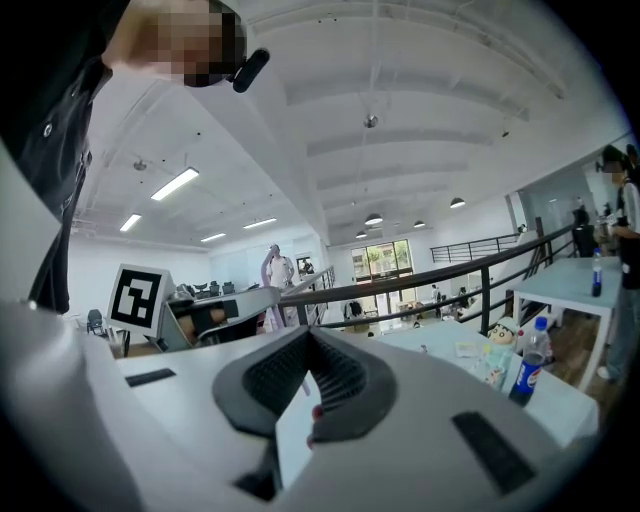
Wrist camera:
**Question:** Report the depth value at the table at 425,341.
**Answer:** Approx. 0.6 meters

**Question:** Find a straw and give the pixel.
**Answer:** Can't see any straw

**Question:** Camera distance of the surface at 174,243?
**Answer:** Approx. 4.5 meters

